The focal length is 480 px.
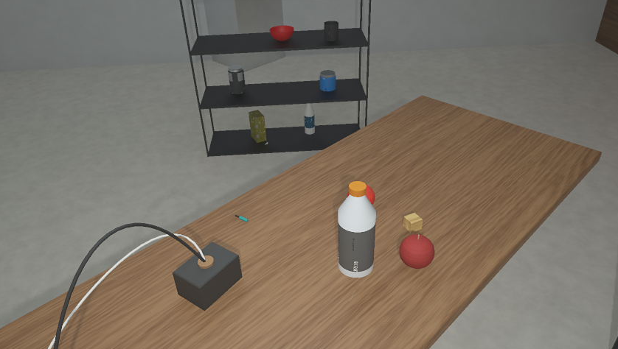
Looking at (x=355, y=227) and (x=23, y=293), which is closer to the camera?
(x=355, y=227)

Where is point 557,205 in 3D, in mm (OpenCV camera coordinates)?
(565, 70, 1093)

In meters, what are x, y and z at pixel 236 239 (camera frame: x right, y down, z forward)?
(-0.152, 0.137, 1.005)

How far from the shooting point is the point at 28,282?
1.932 metres

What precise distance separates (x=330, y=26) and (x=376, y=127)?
1184 mm

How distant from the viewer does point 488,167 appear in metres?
1.199

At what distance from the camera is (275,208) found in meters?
1.091

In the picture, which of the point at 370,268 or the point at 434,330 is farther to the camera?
the point at 370,268

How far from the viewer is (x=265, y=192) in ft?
3.751

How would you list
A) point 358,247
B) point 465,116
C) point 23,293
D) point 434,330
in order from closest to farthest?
1. point 434,330
2. point 358,247
3. point 465,116
4. point 23,293

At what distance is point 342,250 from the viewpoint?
0.882m

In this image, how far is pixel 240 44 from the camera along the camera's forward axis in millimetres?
2459

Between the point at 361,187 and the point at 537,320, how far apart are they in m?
1.222

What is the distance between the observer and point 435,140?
1.322m

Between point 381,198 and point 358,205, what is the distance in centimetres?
29.1

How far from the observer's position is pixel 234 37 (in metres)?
2.565

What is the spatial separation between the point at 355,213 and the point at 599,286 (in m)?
1.453
